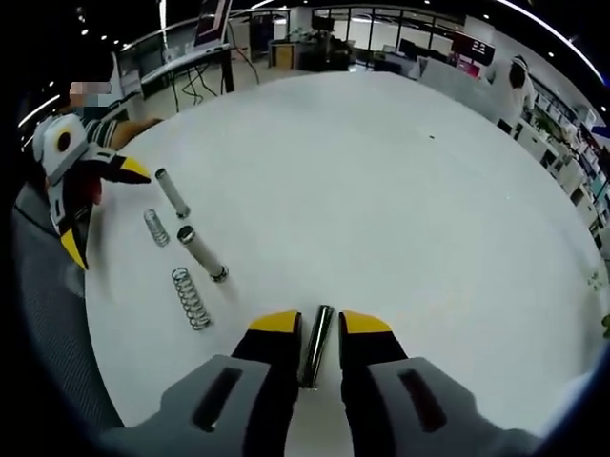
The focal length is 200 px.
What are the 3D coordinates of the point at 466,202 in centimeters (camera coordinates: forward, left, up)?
(20.3, -19.8, 3.1)

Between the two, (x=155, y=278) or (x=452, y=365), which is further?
(x=155, y=278)

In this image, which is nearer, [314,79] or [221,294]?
[221,294]

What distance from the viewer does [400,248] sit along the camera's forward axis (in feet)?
0.537

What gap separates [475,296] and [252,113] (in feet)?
1.450

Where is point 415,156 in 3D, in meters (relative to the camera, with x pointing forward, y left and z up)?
(0.256, -0.150, 0.102)

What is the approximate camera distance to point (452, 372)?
94 millimetres

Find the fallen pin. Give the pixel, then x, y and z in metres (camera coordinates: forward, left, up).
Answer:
(314, 351), at (0.111, -0.001, -0.080)

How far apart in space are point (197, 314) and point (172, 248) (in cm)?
7.6

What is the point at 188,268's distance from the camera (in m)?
0.150

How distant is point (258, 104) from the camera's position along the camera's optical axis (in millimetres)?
374

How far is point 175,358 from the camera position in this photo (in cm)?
10.2

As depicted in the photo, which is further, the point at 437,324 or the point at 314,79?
the point at 314,79

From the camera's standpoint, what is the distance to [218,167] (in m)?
0.234

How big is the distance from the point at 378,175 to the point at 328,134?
0.366 feet

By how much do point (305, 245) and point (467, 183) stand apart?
0.255 metres

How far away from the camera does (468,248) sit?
0.162m

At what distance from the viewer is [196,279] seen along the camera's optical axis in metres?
0.144
